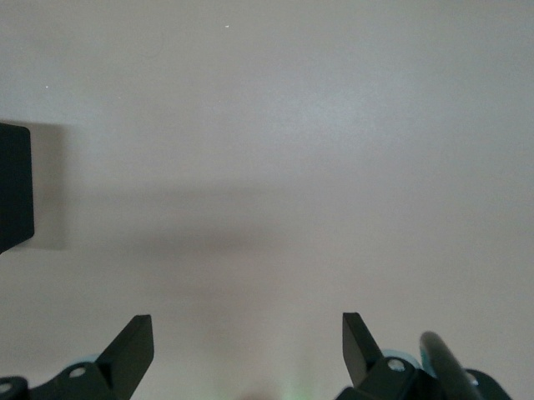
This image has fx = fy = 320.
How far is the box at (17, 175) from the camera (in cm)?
59.4
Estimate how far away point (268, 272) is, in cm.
66.1
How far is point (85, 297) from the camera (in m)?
0.683
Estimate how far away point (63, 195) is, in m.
0.644
